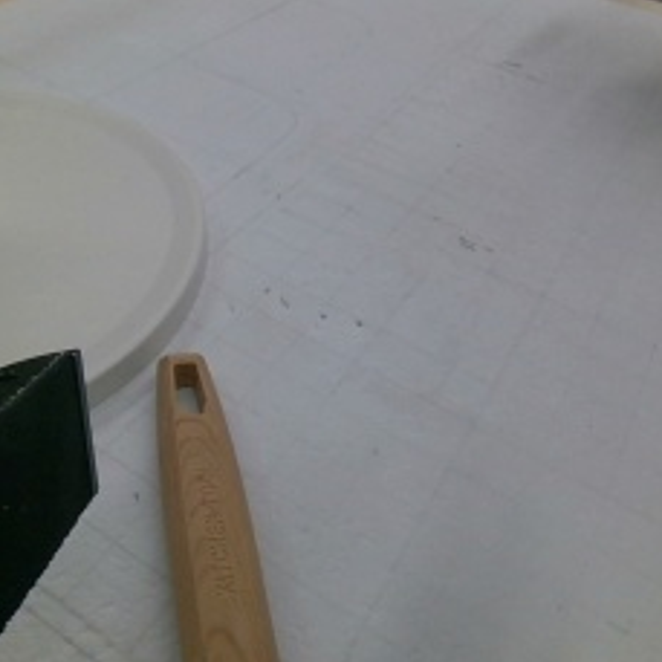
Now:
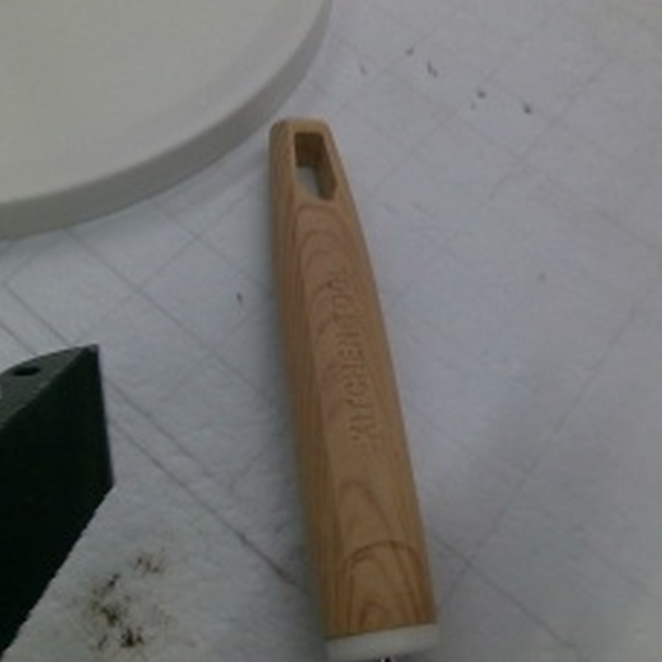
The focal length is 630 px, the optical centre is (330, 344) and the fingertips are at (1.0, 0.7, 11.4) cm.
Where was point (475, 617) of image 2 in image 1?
out of view
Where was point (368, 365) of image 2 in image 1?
[229, 537]
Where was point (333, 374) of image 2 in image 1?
[202, 546]
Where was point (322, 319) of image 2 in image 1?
[193, 505]
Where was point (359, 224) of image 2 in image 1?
[227, 428]
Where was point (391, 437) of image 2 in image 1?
[248, 590]
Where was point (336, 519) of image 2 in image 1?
out of view
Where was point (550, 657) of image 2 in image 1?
out of view
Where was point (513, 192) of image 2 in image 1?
[350, 387]
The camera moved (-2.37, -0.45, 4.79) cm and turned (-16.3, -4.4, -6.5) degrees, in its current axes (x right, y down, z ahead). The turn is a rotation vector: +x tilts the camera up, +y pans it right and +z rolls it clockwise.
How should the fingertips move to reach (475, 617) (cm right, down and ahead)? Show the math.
In image 1: out of view, so can't triangulate
Depth by eye ≈ 12.4 cm
Right of the camera = (x - centre x) * depth / focal length = (475 - 330) * 12.4 / 630 = 2.9 cm
Down from the camera = (y - centre y) * depth / focal length = (617 - 344) * 12.4 / 630 = 5.4 cm
From the fingertips = (right, down, depth) - fingertips = (2.9, 5.4, 12.4) - (1.0, 0.7, 11.4) = (1.9, 4.7, 1.0) cm
Between the fingers? no
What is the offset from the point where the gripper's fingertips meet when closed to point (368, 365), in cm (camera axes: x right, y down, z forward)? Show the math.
In image 1: (229, 537)
Lens distortion: small
Without the rotation = (229, 537) rotated by (16.3, 4.4, 6.5) degrees = (271, 342)
Parallax in x = 271 - 368 = -97 px
Pixels from centre = 271 - 330 = -59 px
Depth = (focal length * move right - pixels from centre * move ahead) / parallax = (630 * (-2.37) - (-59) * 4.79) / (-97) = (-1493.1 - (-282.61)) / (-97) = -1210.49 / (-97) = 12.5 cm
Right of the camera = (x - centre x) * depth / focal length = (368 - 330) * 12.5 / 630 = 0.8 cm
Down from the camera = (y - centre y) * depth / focal length = (365 - 344) * 12.5 / 630 = 0.4 cm
From the fingertips = (right, down, depth) - fingertips = (0.8, 0.4, 12.5) - (1.0, 0.7, 11.4) = (-0.2, -0.3, 1.1) cm
Between the fingers? maybe
